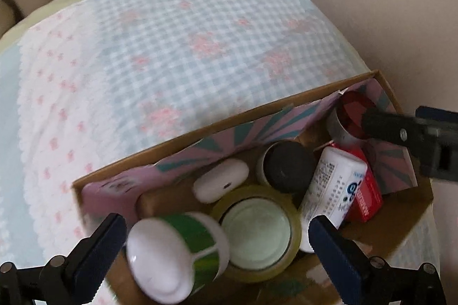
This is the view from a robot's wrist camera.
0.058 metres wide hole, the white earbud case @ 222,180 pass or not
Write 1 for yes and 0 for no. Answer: 1
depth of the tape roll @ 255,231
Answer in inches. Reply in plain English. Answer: The depth of the tape roll @ 255,231 is 7.6 inches.
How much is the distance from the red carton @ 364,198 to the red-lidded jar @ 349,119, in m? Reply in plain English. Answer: The estimated distance from the red-lidded jar @ 349,119 to the red carton @ 364,198 is 0.093 metres.
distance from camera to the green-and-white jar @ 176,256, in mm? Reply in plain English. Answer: In camera coordinates, the green-and-white jar @ 176,256 has a depth of 149 millimetres.
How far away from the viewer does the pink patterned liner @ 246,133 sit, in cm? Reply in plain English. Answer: The distance from the camera to the pink patterned liner @ 246,133 is 18.7 centimetres.
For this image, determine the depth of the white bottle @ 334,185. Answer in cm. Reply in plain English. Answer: From the lens, the white bottle @ 334,185 is about 17.9 centimetres away.
